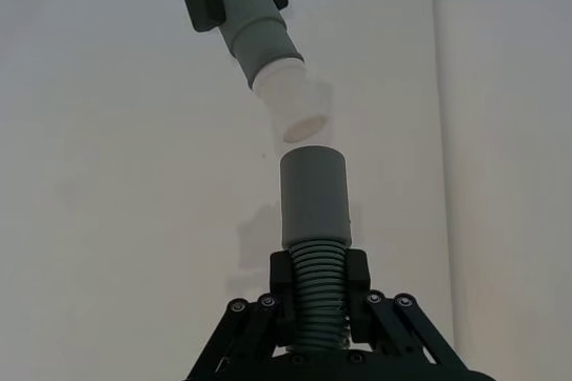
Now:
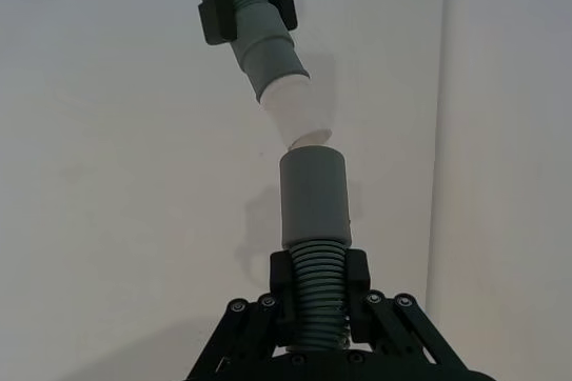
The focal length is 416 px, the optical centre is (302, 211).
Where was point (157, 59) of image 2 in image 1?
[145, 70]
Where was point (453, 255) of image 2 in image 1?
[471, 249]
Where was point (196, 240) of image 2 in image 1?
[200, 254]
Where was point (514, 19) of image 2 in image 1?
[506, 2]
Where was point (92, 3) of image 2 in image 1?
[74, 18]
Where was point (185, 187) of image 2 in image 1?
[184, 199]
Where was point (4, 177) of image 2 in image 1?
out of view
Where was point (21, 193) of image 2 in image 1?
[10, 217]
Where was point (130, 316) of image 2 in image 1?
[134, 341]
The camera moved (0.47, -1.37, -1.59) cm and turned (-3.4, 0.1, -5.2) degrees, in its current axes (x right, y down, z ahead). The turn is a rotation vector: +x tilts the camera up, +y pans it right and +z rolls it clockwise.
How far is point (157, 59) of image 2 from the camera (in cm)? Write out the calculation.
Match in image 1: (145, 70)
Lens distortion: small
Corrected for the turn = (145, 70) rotated by (3.4, -0.1, 5.2) degrees = (155, 28)
Shift in y = 28 - 59 = -31 px
Pixels from centre = 28 - 211 = -183 px
Depth = (focal length * move down - pixels from centre * move ahead) / shift = (416 * (-1.37) - (-183) * (-1.59)) / (-31) = (-569.92 - 290.97) / (-31) = -860.89 / (-31) = 27.8 cm
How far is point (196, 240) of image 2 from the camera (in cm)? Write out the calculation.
Match in image 1: (200, 254)
Lens distortion: small
Corrected for the turn = (200, 254) rotated by (3.4, -0.1, 5.2) degrees = (197, 220)
Shift in y = 220 - 240 = -20 px
Pixels from centre = 220 - 211 = 9 px
Depth = (focal length * move down - pixels from centre * move ahead) / shift = (416 * (-1.37) - 9 * (-1.59)) / (-20) = (-569.92 - (-14.31)) / (-20) = -555.61 / (-20) = 27.8 cm
